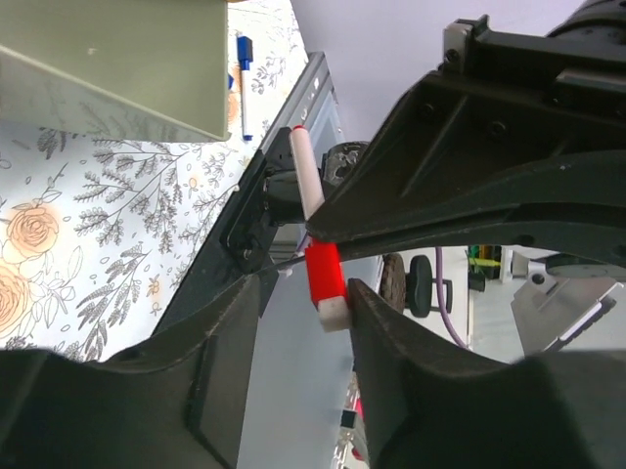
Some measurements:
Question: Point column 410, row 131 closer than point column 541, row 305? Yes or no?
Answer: Yes.

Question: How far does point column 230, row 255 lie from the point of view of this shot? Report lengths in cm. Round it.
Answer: 38

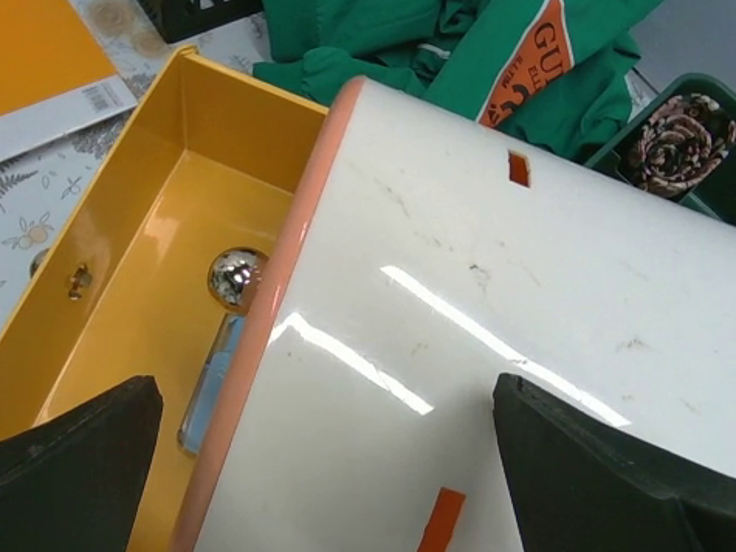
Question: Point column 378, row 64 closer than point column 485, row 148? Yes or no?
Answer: No.

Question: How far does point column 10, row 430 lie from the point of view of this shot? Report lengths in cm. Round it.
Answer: 24

